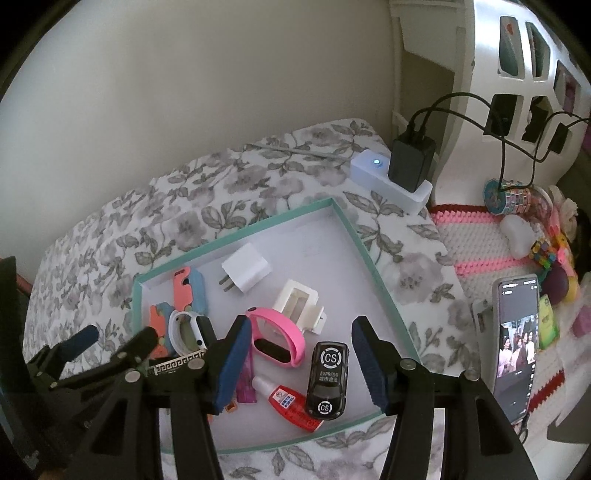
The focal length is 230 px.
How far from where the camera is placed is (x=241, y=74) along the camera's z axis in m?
0.322

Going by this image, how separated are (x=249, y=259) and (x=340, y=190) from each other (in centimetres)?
16.0

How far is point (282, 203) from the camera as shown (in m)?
0.304

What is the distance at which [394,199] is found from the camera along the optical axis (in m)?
0.274

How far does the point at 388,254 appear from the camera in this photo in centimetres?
24.7

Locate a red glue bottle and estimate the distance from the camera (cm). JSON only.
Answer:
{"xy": [292, 403], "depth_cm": 17.1}

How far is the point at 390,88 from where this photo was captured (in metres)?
0.364

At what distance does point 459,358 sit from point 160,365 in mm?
303

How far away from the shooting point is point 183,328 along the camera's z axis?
22.4cm

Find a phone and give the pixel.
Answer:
(517, 343)

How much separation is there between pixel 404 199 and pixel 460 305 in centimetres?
14.6

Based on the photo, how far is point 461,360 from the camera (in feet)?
0.571

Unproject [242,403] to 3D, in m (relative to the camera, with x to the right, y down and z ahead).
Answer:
(-0.058, 0.145, 0.192)

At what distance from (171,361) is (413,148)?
327mm

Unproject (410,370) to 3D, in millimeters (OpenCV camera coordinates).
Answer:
(41, 41, 70)

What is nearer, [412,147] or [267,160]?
[412,147]

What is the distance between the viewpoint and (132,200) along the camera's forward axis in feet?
1.355

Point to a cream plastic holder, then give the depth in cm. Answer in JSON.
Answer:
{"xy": [299, 307], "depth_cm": 21.0}

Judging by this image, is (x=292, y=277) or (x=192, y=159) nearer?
(x=292, y=277)

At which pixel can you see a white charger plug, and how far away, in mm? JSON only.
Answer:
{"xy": [248, 273], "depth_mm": 234}

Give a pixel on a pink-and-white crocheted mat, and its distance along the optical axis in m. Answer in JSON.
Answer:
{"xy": [480, 236], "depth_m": 0.247}

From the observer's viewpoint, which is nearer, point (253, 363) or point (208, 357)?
point (208, 357)

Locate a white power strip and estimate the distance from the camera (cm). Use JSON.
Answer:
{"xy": [388, 181], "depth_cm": 26.5}
